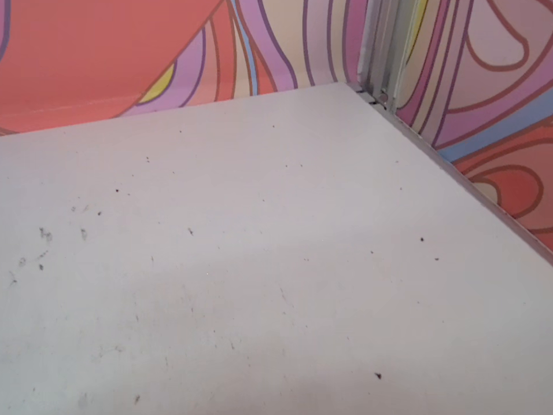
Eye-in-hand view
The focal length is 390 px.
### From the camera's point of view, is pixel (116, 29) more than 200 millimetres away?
Yes

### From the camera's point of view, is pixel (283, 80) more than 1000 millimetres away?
No

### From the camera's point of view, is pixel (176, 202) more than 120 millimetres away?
Yes

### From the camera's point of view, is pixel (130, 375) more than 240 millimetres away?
No

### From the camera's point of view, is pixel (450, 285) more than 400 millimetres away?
No

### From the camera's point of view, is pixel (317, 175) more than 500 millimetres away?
No

